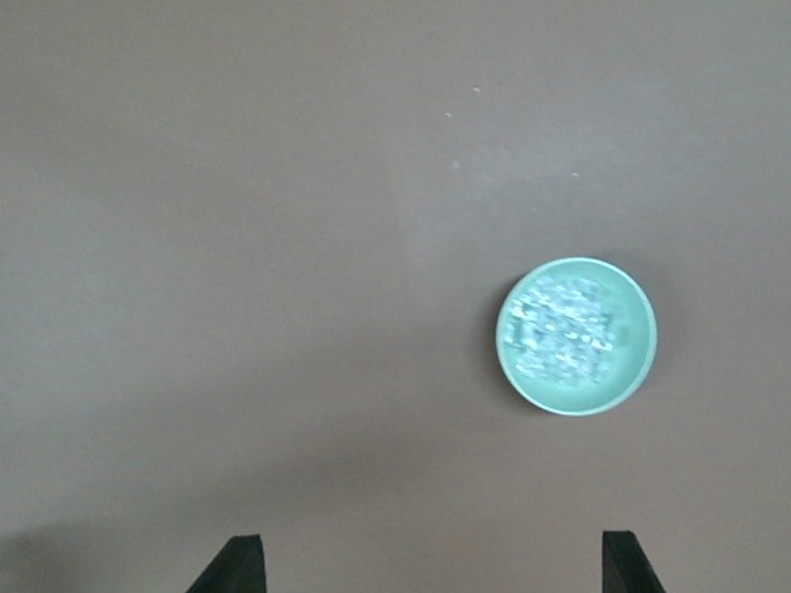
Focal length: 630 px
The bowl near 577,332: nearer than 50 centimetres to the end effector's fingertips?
yes
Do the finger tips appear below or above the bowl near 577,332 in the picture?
below
